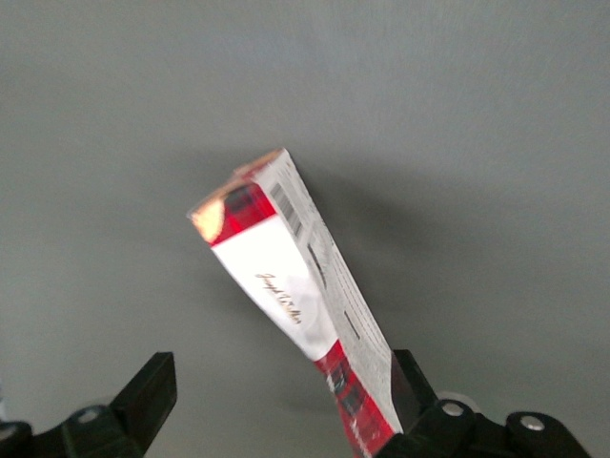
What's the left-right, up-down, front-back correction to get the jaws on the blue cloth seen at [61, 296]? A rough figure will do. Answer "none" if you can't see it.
none

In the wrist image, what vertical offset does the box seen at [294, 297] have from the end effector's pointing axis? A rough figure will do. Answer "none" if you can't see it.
2 cm up

